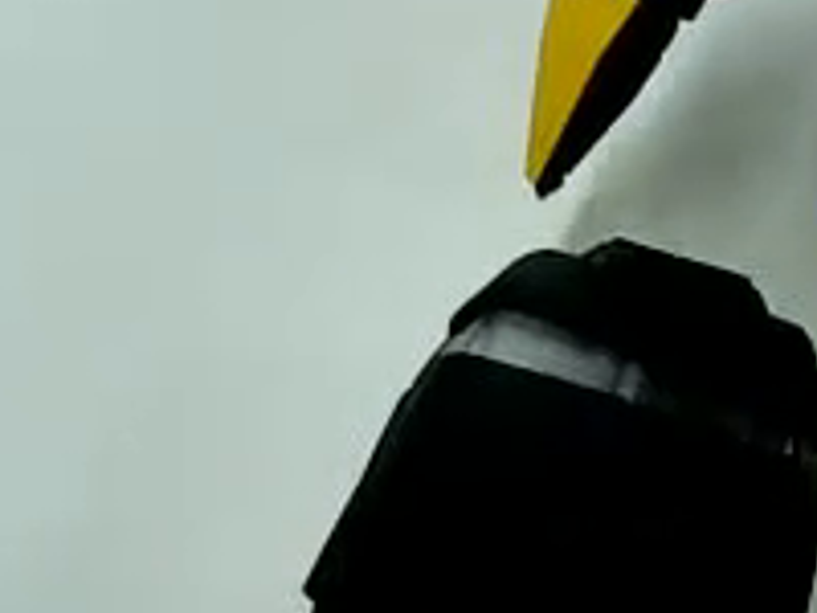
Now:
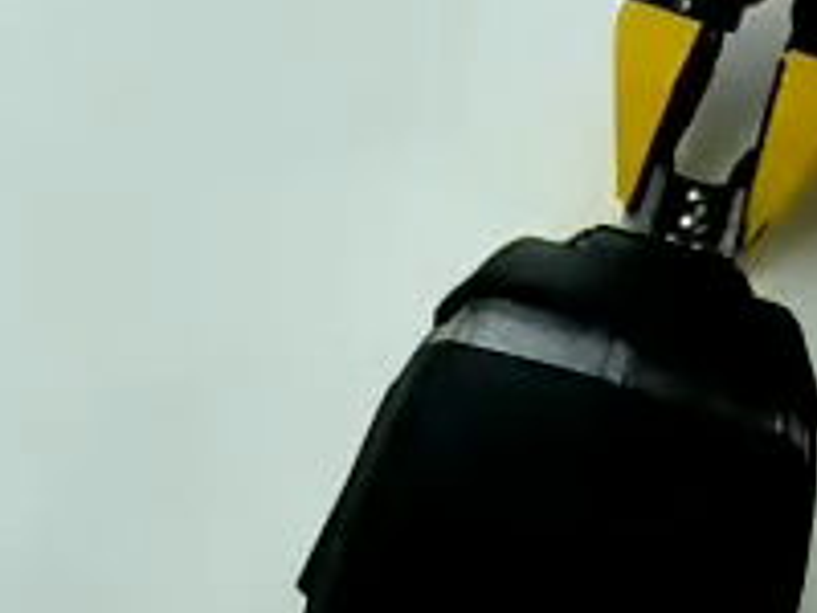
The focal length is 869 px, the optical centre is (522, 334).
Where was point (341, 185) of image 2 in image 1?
[349, 192]
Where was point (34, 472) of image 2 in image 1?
[38, 470]
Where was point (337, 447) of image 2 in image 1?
[341, 451]
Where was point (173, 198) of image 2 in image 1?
[181, 201]
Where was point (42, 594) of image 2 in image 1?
[44, 592]
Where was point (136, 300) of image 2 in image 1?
[143, 301]
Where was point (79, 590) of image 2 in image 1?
[81, 589]
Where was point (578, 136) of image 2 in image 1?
hidden
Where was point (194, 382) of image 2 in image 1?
[199, 383]
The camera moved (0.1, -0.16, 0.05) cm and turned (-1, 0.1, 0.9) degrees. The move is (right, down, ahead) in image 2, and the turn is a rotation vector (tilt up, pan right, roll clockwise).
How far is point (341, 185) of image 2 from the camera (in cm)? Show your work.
Same point in image 1: (349, 192)
Lens distortion: small
Corrected for the turn = (349, 192) rotated by (1, -0.1, -0.9) degrees = (345, 179)
Disparity in y = 179 - 185 = -6 px, too small to triangulate
Depth ≈ 22.0 cm
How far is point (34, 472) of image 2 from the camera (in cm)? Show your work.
Same point in image 1: (38, 470)
Lens distortion: too large to triangulate
Depth ≈ 16.5 cm
